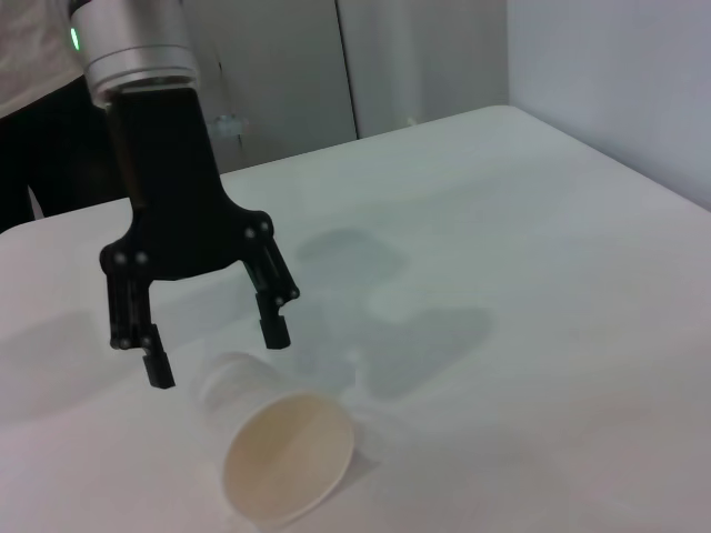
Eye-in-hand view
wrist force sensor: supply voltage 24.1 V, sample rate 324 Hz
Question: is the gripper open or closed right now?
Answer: it's open

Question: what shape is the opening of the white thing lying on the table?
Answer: round, roughly oval

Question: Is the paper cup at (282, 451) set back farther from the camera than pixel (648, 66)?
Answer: No

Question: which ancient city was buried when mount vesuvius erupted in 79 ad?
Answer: pompeii was buried by the eruption, along with nearby towns like herculaneum.

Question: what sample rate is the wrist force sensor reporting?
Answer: the wrist force sensor's sample rate is 324 Hz.

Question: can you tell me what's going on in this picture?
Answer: a black two-fingered gripper on a silver arm is held above a white cup lying on its side on a white table, with part of a person in the background.

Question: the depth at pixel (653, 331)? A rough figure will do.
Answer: 18 inches

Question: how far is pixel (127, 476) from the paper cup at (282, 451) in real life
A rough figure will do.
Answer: 4 inches

